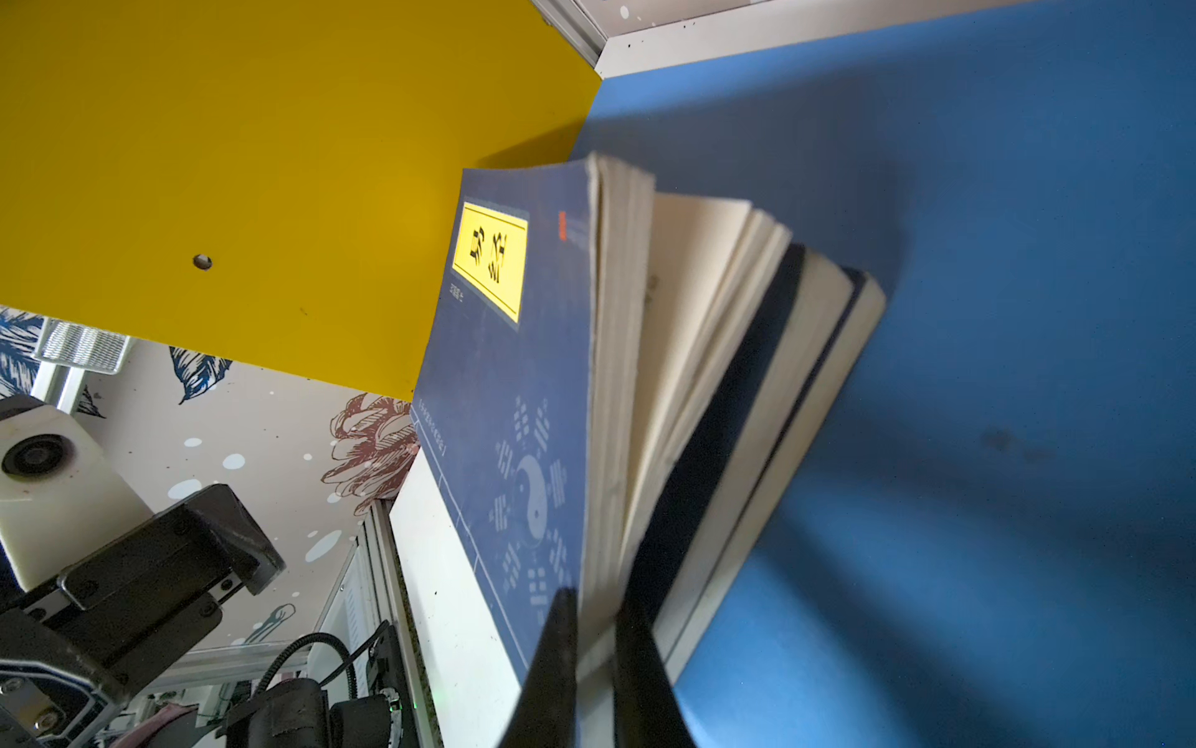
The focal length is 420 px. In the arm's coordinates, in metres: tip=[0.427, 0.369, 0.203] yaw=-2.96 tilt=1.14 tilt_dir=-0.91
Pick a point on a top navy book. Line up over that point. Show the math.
Top navy book: pixel (511, 362)
Spot straight below the gripper: (695, 604)
Error right in the image ~ -0.028 m
Error up in the image ~ 0.065 m
Image right, in the arm's axes = (cos(yaw), sin(yaw)) = (cos(-2.96), sin(-2.96)) = (-0.984, -0.181)
Image up, in the arm's axes = (-sin(yaw), cos(yaw)) = (0.181, -0.984)
Move = error right * image right + error up * image up = -0.028 * (-0.984, -0.181) + 0.065 * (0.181, -0.984) = (0.039, -0.059) m
Goal = tip + move = (0.427, 0.369) + (0.039, -0.059) = (0.466, 0.310) m
Length of the move = sqrt(0.039**2 + (-0.059)**2) = 0.071 m
Lined up already (within 0.02 m)? 0.071 >= 0.02, so no
